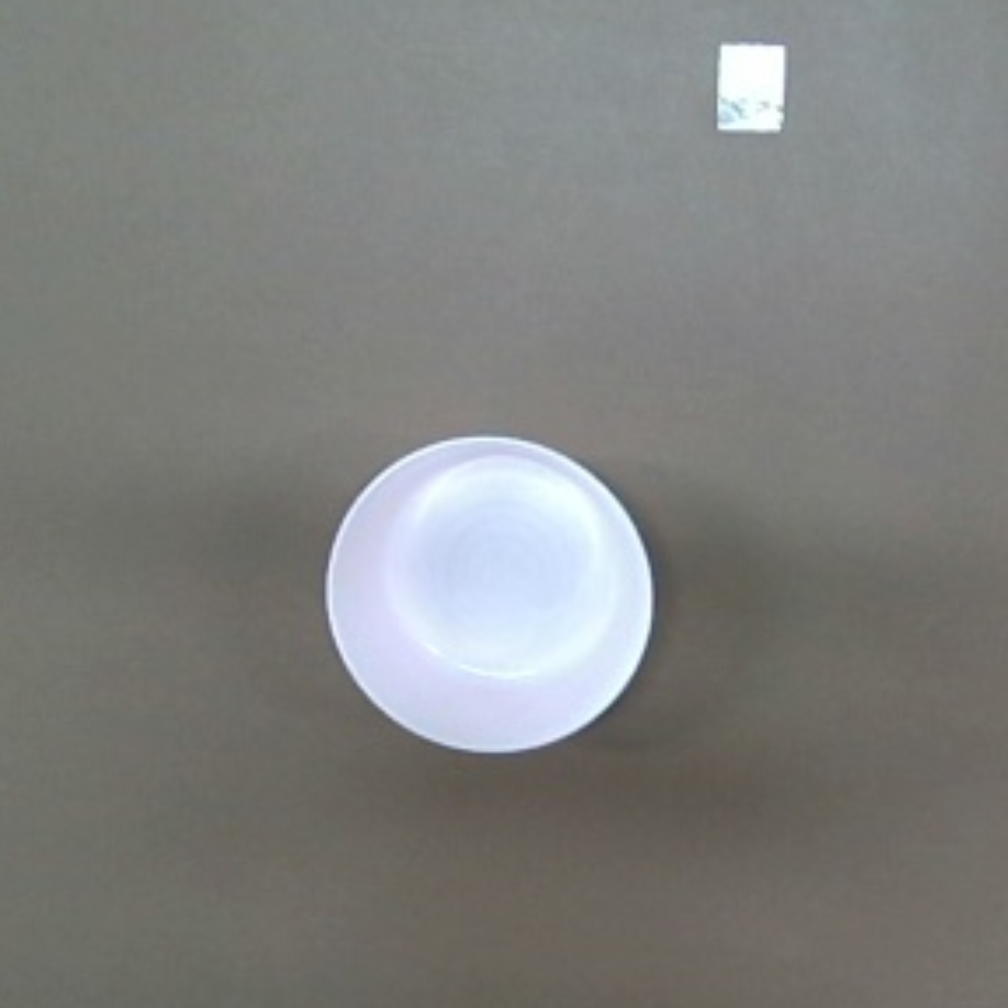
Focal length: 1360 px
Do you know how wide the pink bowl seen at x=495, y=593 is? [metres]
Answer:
0.125 m
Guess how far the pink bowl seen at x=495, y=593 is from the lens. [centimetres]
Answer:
53.8 cm
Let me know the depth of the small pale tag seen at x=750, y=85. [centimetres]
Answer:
49.6 cm
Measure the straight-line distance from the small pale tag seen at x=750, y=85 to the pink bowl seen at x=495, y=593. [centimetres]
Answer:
21.5 cm
